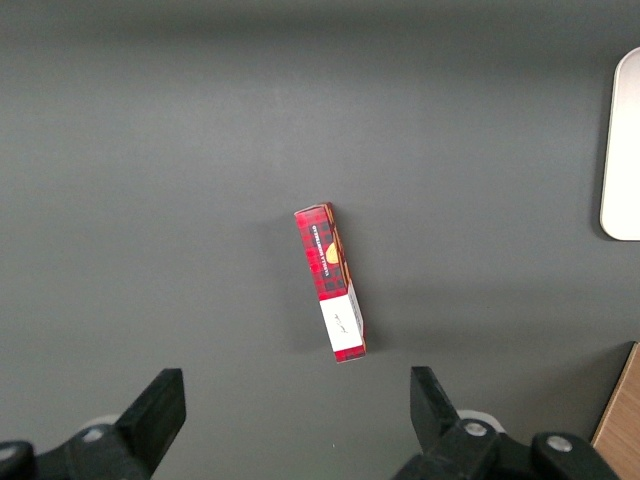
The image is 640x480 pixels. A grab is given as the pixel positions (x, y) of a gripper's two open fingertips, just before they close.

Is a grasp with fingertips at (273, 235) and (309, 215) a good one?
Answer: No

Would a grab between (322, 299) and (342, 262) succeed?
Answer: No

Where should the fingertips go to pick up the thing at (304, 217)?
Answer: [[311, 286], [352, 275]]

